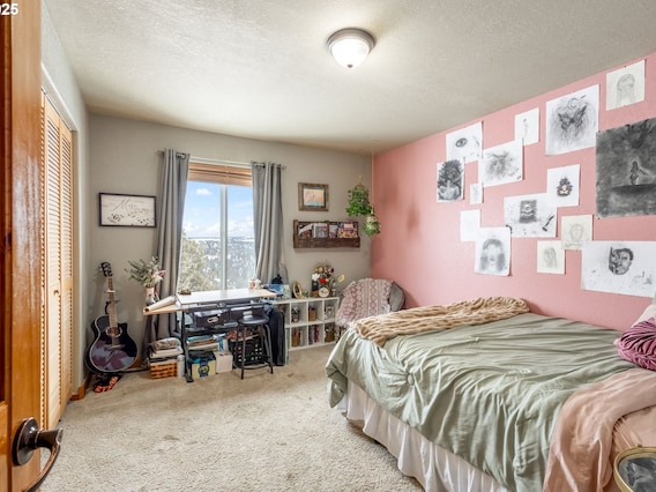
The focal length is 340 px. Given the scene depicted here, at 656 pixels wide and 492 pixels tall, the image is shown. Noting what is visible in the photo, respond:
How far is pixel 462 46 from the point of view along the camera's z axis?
2075 millimetres

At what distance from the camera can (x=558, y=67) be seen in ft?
7.52

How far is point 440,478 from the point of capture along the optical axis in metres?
1.68

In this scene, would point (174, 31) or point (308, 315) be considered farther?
point (308, 315)

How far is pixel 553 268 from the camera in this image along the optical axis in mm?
2671

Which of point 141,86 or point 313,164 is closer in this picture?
point 141,86

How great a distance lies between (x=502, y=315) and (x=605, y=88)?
1.79 m

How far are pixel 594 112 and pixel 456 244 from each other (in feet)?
5.16

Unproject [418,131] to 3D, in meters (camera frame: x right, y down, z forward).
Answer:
(1.00, -1.26, 3.67)

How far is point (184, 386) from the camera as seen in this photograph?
3.04 metres

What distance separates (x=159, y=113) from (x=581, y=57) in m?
3.44

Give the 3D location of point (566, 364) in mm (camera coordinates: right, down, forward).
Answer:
(1229, 610, 1703)

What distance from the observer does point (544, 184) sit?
8.94 ft

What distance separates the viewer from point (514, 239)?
9.74ft

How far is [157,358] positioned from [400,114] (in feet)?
10.7

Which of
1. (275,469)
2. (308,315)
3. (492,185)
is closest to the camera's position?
(275,469)

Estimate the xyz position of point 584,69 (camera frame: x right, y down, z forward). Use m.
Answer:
(1.80, -1.23, 2.32)

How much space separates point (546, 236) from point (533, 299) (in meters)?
0.56

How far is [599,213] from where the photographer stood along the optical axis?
238 centimetres

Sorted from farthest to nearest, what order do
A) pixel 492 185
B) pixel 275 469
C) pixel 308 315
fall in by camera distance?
pixel 308 315 > pixel 492 185 > pixel 275 469

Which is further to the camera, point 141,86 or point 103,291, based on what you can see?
point 103,291

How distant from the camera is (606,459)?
1111 millimetres

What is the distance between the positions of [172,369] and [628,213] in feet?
12.9
